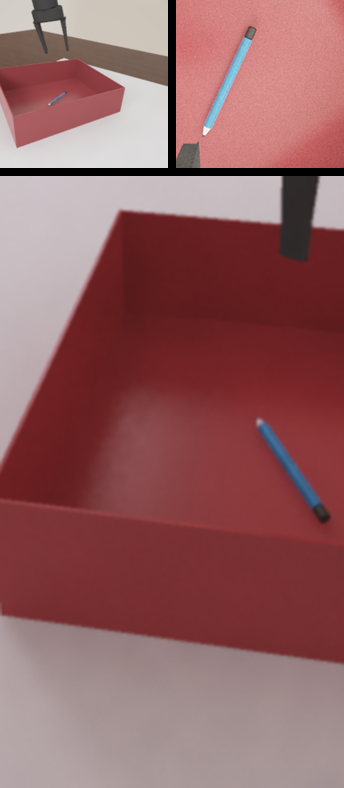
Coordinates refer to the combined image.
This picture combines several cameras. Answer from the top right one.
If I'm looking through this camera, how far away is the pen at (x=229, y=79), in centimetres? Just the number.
27.4
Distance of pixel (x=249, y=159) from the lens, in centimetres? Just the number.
30.7
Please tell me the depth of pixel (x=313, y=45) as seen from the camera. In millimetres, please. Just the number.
294
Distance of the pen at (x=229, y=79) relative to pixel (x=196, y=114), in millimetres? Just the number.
45
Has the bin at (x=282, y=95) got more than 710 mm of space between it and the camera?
no
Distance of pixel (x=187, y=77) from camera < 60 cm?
yes
